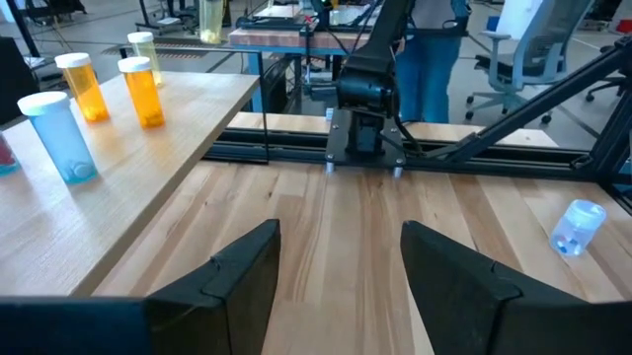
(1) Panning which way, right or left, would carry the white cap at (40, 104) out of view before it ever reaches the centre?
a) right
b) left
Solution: a)
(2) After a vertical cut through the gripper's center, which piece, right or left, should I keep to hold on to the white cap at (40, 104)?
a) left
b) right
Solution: a)
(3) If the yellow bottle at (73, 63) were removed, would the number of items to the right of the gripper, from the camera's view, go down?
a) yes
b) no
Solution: b)
